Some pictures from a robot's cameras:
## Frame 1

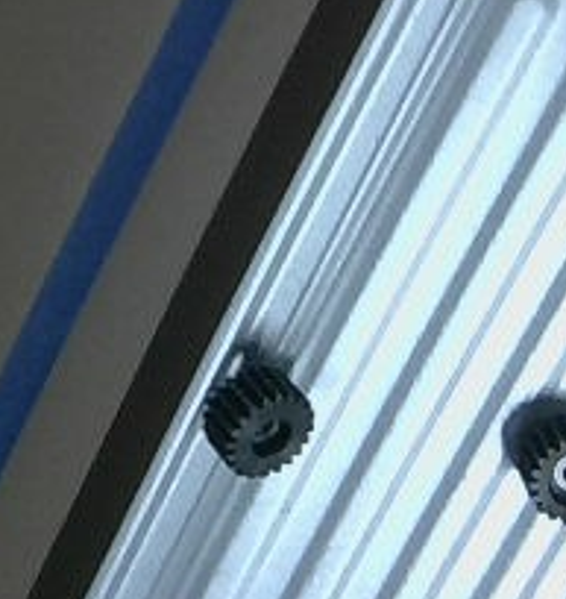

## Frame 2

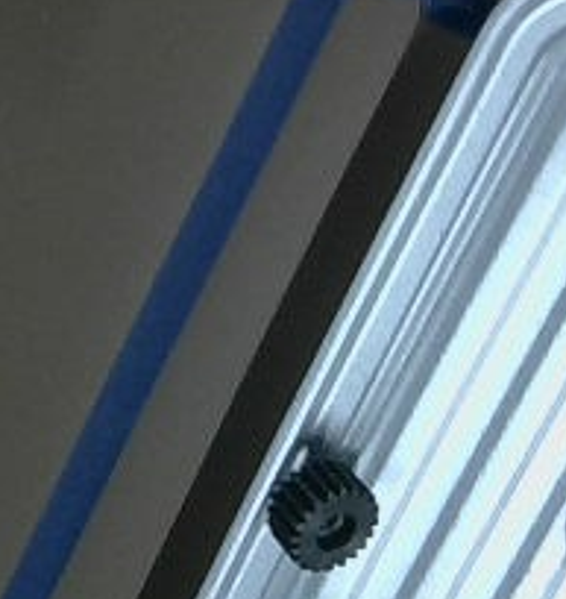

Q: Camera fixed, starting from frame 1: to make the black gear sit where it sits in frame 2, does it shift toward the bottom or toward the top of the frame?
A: Toward the bottom
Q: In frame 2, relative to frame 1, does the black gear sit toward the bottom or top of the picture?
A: Bottom
